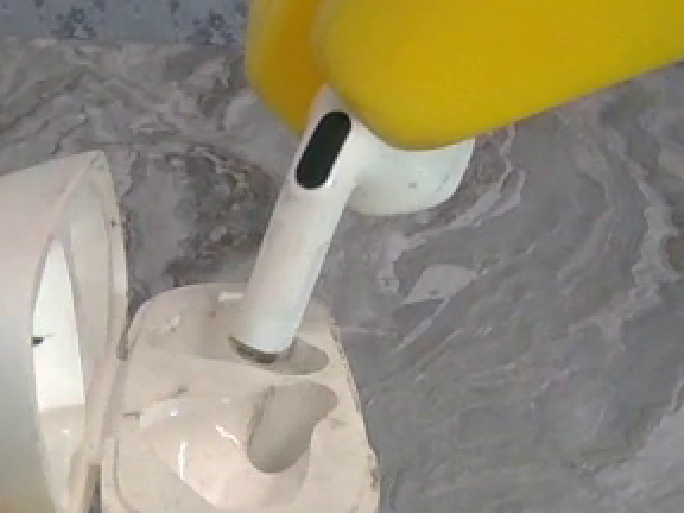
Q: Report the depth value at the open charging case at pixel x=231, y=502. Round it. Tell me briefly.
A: Roughly 7 centimeters.
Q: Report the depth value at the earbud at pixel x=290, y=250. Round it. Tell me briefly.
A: Roughly 8 centimeters.
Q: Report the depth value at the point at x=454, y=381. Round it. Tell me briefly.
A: Roughly 36 centimeters.
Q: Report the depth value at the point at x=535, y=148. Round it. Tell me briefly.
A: Roughly 50 centimeters.
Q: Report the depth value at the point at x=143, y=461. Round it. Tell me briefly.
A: Roughly 7 centimeters.
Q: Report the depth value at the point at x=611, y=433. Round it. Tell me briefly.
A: Roughly 34 centimeters.
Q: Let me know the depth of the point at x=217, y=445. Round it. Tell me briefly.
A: It's about 7 centimeters away.
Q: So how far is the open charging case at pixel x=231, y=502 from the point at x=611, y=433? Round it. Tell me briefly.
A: Around 29 centimeters, point to point.
